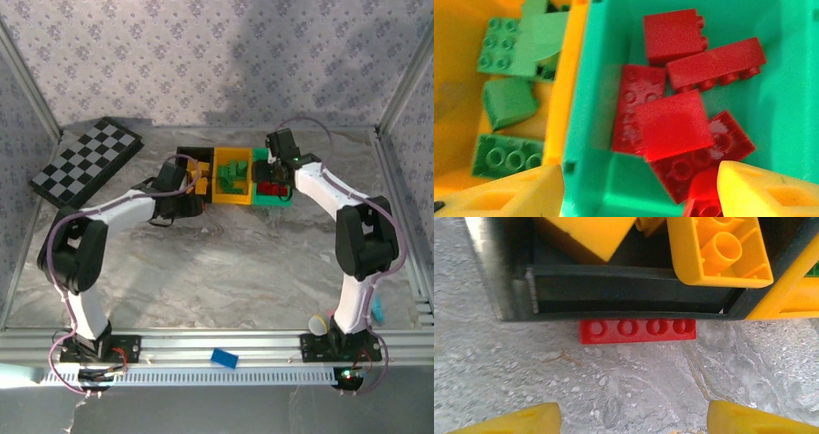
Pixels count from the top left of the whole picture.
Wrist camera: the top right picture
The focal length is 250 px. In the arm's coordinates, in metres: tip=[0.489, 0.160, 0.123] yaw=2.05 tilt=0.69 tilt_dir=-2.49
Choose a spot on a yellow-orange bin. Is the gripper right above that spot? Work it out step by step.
Yellow-orange bin: pixel (453, 11)
Spot straight below the gripper: (652, 163)
Offset right in the image: about -0.148 m
Offset up in the image: about 0.110 m
Image right, in the arm's axes = (cos(yaw), sin(yaw)) = (cos(2.05), sin(2.05)) = (-0.461, 0.887)
Image up, in the arm's axes = (-sin(yaw), cos(yaw)) = (-0.887, -0.461)
Move = offset right * image right + offset up * image up = -0.148 * (-0.461, 0.887) + 0.110 * (-0.887, -0.461) = (-0.029, -0.182) m
New position = tip + move = (0.489, 0.160) + (-0.029, -0.182) = (0.460, -0.022) m
Distance to move = sqrt((-0.029)^2 + (-0.182)^2) = 0.184 m
Lined up (within 0.02 m)? 0.184 >= 0.02, so no
